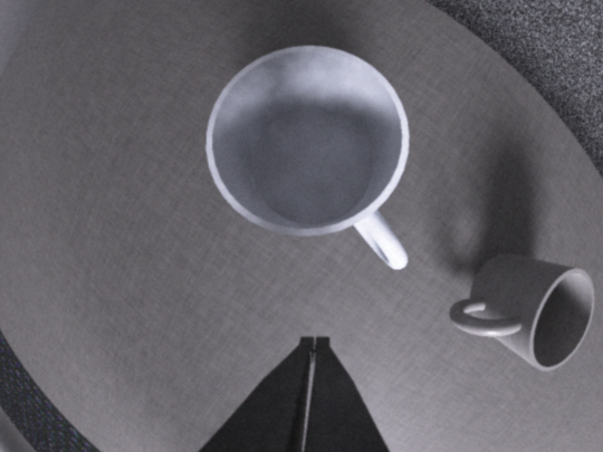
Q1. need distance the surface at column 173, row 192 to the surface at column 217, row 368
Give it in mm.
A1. 147 millimeters

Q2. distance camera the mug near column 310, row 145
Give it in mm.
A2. 182 millimeters

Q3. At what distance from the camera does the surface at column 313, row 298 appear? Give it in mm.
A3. 189 millimeters

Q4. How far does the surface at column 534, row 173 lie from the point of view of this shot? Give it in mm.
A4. 171 millimeters

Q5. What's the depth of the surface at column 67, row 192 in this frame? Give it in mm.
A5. 206 millimeters

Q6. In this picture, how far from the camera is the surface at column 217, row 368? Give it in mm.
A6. 197 millimeters

